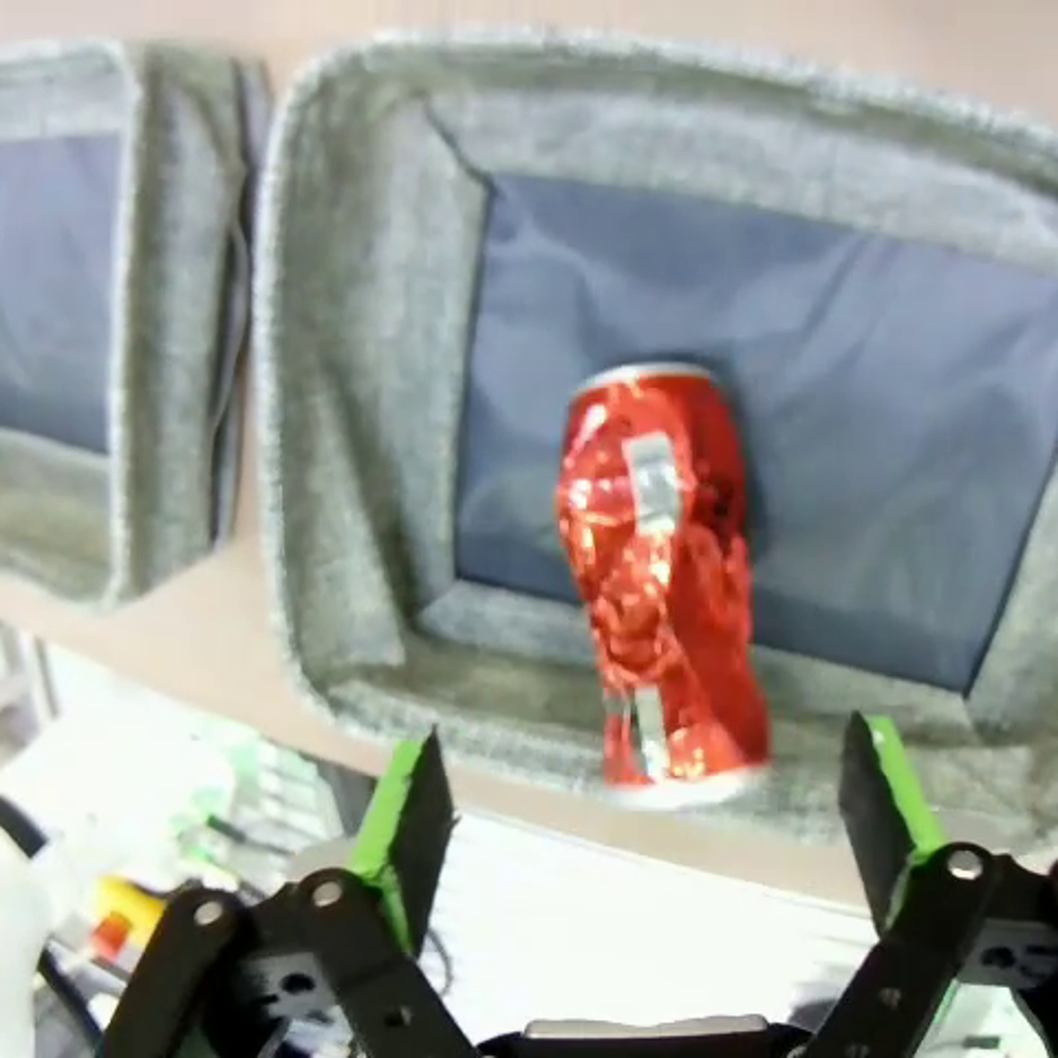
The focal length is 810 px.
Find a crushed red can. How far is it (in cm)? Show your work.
Location: (651, 494)
Edge pixels: (638, 366), (680, 805)
Size in pixels = √((680 − 638)² + (805 − 366)²) = 441 px
True size ≈ 12.5 cm
Depth = focal length × true size ÷ size in pixels = 810 × 12.5 ÷ 441 = 23.0 cm
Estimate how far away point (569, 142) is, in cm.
24.3
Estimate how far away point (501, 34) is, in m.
0.165
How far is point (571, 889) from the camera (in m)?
0.563
